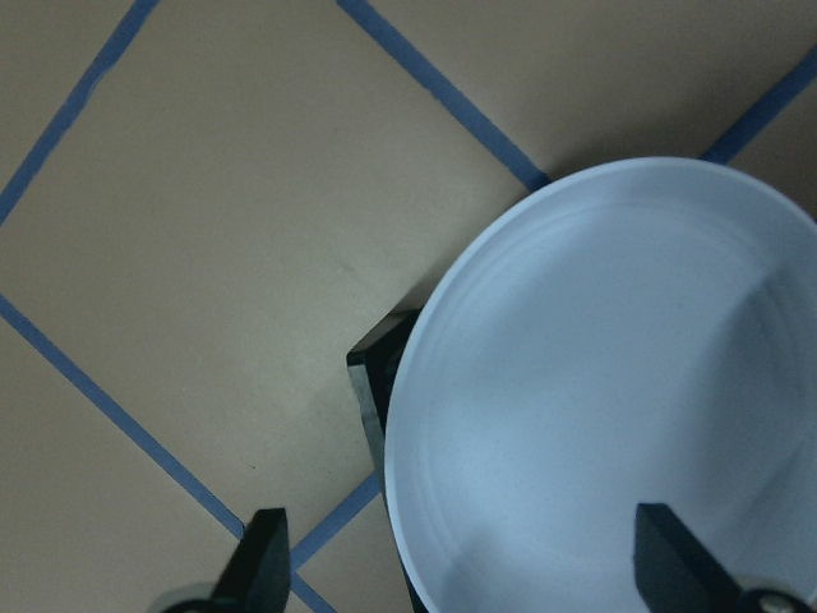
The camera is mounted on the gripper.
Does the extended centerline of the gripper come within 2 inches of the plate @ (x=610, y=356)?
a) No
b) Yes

a)

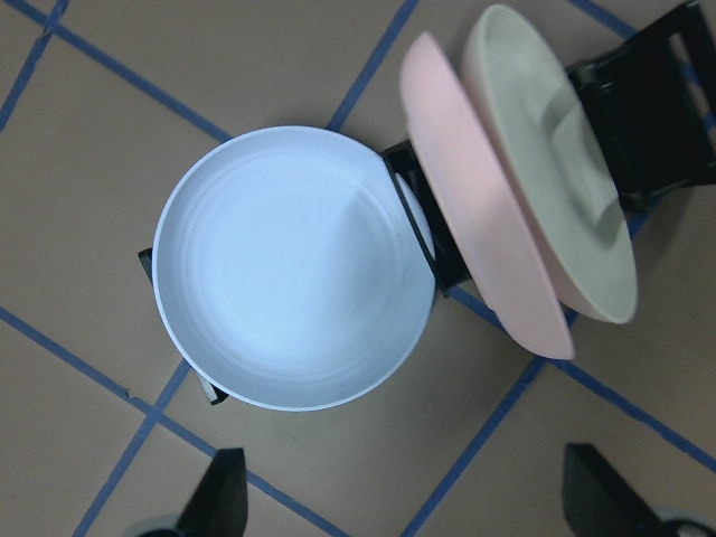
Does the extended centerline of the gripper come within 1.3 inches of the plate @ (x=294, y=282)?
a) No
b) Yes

a)

